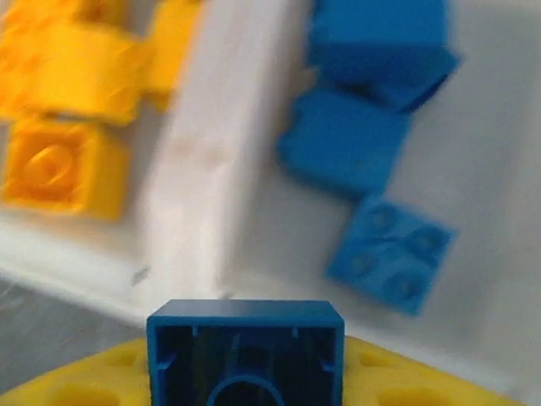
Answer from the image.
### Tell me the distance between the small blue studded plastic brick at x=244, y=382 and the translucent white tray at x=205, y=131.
Taking depth into account, the small blue studded plastic brick at x=244, y=382 and the translucent white tray at x=205, y=131 are 6.8 cm apart.

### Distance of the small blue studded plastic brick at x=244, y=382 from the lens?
The small blue studded plastic brick at x=244, y=382 lies at roughly 8.4 cm from the camera.

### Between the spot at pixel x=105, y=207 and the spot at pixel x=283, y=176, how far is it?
The distance separating the spot at pixel x=283, y=176 and the spot at pixel x=105, y=207 is roughly 7.4 cm.

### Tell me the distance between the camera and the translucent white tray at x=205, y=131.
Along the camera's viewing axis, the translucent white tray at x=205, y=131 is 12.6 cm out.

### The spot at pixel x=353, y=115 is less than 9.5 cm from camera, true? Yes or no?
No

